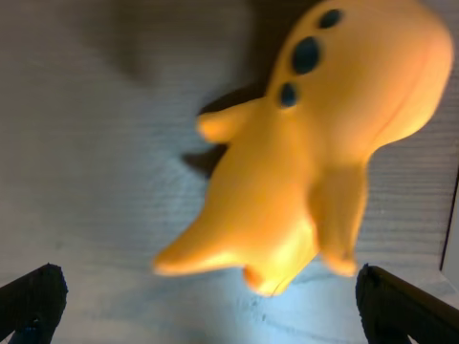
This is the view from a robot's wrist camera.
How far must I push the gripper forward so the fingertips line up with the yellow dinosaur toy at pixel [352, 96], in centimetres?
3.7 cm
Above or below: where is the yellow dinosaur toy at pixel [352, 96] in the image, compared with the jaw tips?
above
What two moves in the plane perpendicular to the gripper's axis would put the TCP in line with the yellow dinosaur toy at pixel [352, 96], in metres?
right by 0.051 m, then up by 0.049 m
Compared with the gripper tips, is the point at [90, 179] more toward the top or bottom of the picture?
top
